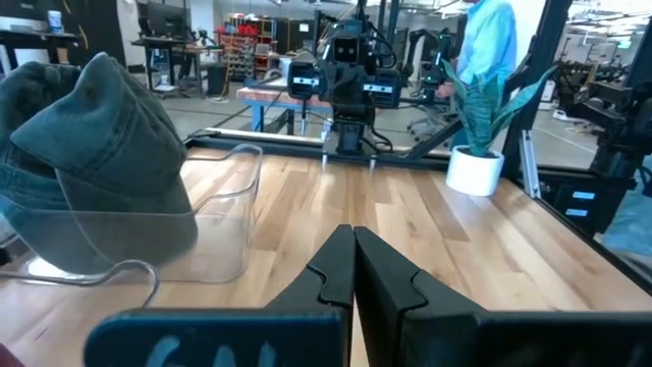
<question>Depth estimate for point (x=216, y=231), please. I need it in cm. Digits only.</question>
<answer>41.9</answer>
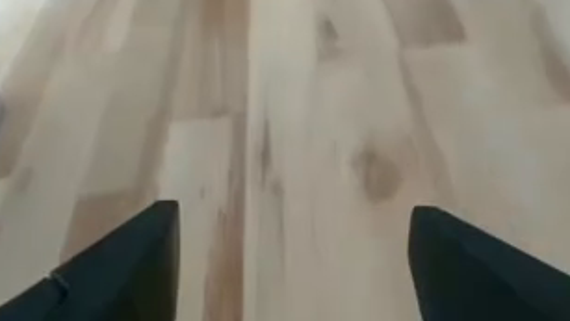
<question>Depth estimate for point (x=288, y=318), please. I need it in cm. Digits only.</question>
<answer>25.1</answer>
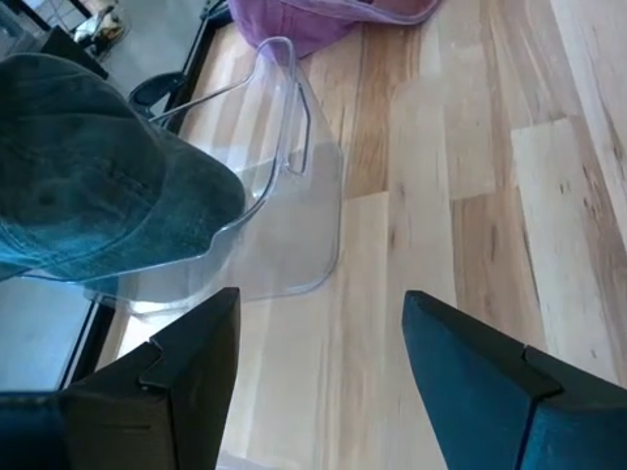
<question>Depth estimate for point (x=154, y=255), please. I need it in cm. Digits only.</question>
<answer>32.0</answer>
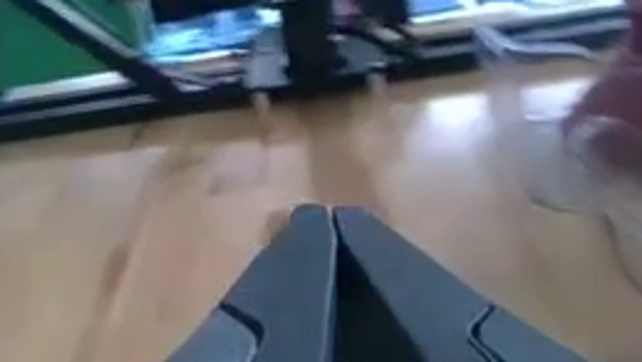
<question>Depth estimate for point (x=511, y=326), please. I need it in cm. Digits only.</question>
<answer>7.3</answer>
